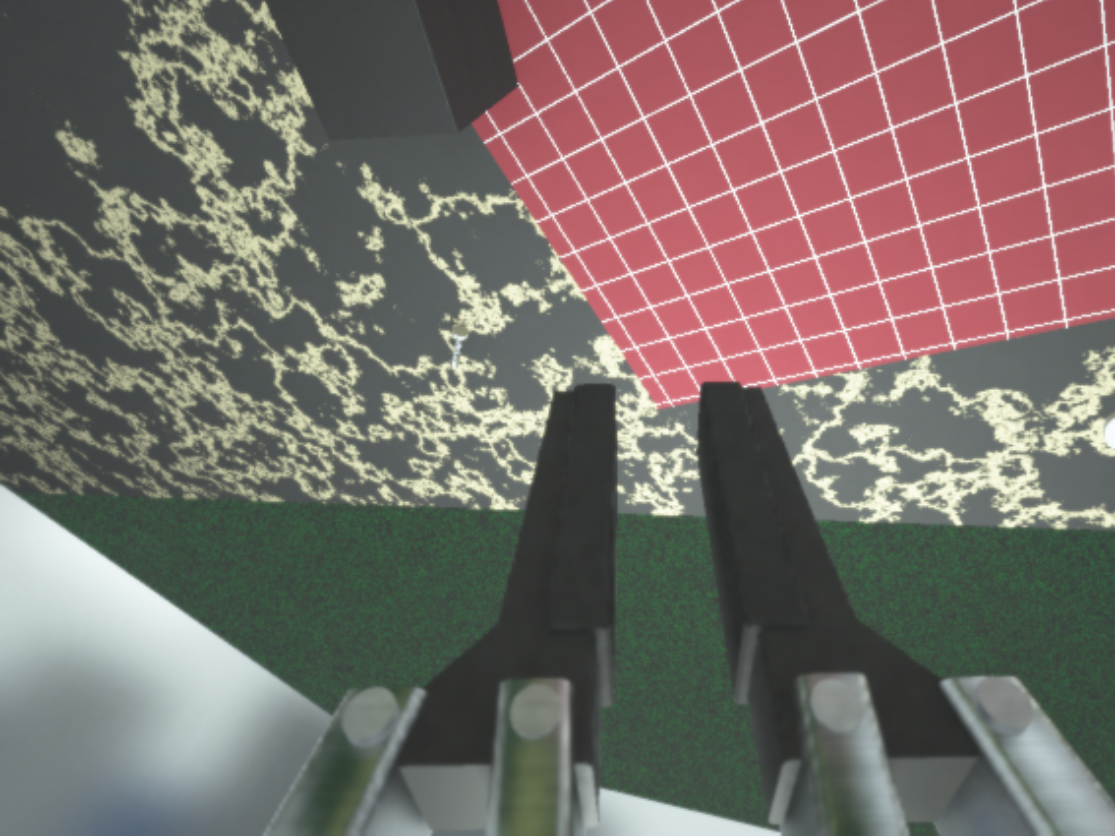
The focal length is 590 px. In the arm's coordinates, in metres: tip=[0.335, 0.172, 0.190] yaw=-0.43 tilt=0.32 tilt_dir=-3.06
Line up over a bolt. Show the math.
Bolt: at (461, 337)
Spot straight below the gripper: (762, 100)
Error right in the image ≈ -0.154 m
Error up in the image ≈ -0.141 m
Image right, in the arm's axes = (cos(yaw), sin(yaw)) = (cos(-0.43), sin(-0.43)) = (0.909, -0.417)
Image up, in the arm's axes = (-sin(yaw), cos(yaw)) = (0.417, 0.909)
Move = error right × image right + error up × image up = -0.154 × (0.909, -0.417) + (-0.141) × (0.417, 0.909) = (-0.199, -0.064) m
Goal = tip + move = (0.335, 0.172) + (-0.199, -0.064) = (0.136, 0.108) m
Distance to move = √((-0.199)² + (-0.064)²) = 0.209 m
Lined up already (within 0.02 m)? 0.209 ≥ 0.02, so no
